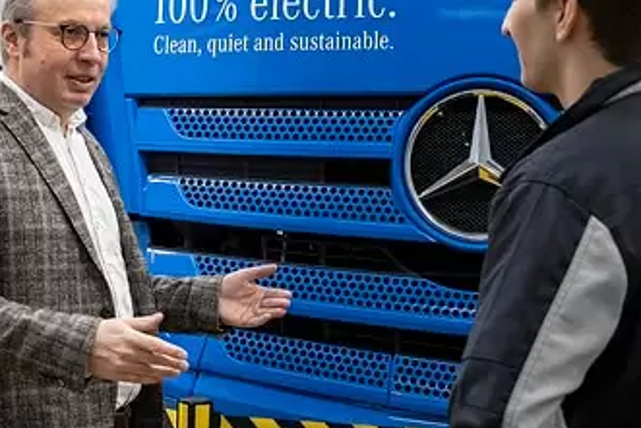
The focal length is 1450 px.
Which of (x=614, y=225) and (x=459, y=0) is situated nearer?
(x=614, y=225)

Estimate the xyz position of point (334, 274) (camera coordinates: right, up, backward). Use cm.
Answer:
(3, -14, -330)

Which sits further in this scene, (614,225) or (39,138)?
(39,138)

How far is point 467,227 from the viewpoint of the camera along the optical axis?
10.4 ft

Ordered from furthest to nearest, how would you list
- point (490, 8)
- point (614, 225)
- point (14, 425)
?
point (490, 8), point (14, 425), point (614, 225)

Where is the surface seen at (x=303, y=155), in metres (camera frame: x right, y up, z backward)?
(-0.04, 0.13, -3.29)

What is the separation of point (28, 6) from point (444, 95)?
39.3 inches

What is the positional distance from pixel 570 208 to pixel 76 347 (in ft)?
3.16

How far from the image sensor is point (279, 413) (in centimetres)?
328

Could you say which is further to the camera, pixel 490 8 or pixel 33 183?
pixel 490 8

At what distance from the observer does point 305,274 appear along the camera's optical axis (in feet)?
10.9

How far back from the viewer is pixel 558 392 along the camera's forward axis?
5.18 ft

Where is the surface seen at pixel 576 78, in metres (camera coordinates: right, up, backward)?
(0.30, 0.16, -1.73)

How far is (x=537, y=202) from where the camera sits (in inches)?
63.5

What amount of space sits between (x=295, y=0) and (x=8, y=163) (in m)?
0.98

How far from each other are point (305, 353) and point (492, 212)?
1.67 metres

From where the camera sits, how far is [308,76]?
3249mm

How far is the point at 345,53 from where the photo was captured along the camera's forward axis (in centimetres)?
321

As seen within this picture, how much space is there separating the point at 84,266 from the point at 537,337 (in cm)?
118

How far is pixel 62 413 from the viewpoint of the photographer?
8.17 feet

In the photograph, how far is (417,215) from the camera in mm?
3174

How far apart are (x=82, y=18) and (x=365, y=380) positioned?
1.14 meters

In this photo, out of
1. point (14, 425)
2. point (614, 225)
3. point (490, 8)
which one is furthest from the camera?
point (490, 8)
